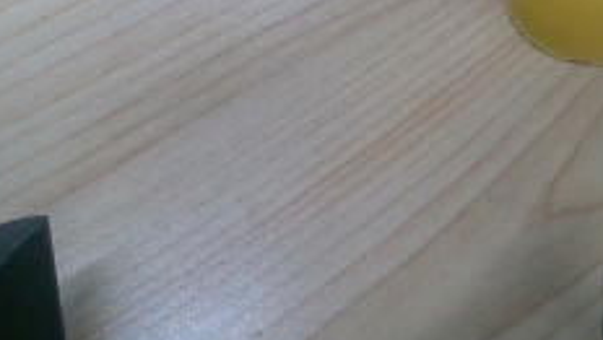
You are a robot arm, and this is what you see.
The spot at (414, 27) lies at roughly 132 millimeters from the camera.
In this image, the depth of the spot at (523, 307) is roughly 101 millimeters.
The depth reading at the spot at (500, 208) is 110 millimeters.
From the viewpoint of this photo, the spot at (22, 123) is 116 millimeters away.
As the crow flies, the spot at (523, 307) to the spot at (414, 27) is 67 millimeters.
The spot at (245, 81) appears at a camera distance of 123 millimeters.
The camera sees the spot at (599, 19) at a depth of 120 millimeters.
